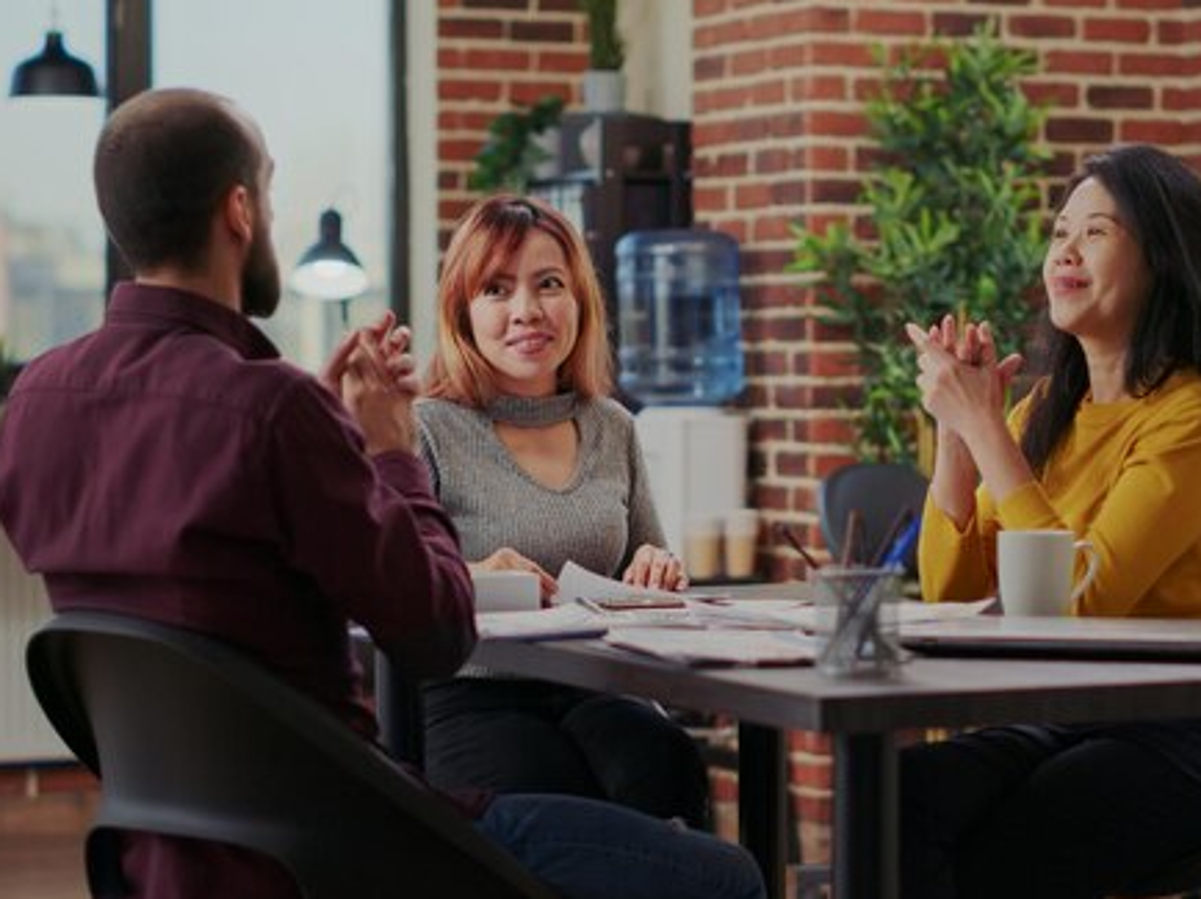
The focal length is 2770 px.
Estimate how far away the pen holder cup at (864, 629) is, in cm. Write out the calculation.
Endpoints: (858, 567), (858, 677)
Actual size ≈ 9.9 cm
Size in pixels = 677 - 567 = 110 px
Distance = focal length · actual size / size in pixels = 2770 · 9.9 / 110 = 249.3 cm
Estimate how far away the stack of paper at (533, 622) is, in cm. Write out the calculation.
Endpoints: (476, 628), (608, 621)
Actual size ≈ 13.8 cm
Size in pixels = √((608 - 476)² + (628 - 621)²) = 132 px
Distance = focal length · actual size / size in pixels = 2770 · 13.8 / 132 = 289.6 cm
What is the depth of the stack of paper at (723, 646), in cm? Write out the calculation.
Endpoints: (607, 643), (814, 646)
Actual size ≈ 20.0 cm
Size in pixels = √((814 - 607)² + (646 - 643)²) = 207 px
Distance = focal length · actual size / size in pixels = 2770 · 20.0 / 207 = 267.6 cm
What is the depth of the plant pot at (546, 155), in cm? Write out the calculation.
Endpoints: (548, 127), (545, 178)
Actual size ≈ 12.6 cm
Size in pixels = √((548 - 545)² + (178 - 127)²) = 51 px
Distance = focal length · actual size / size in pixels = 2770 · 12.6 / 51 = 684.4 cm
